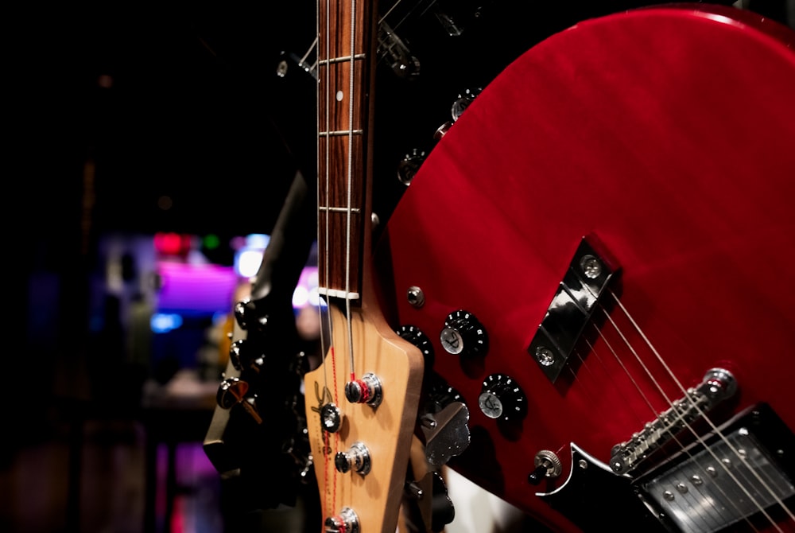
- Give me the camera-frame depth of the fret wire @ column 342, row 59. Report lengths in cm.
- 79.4 cm
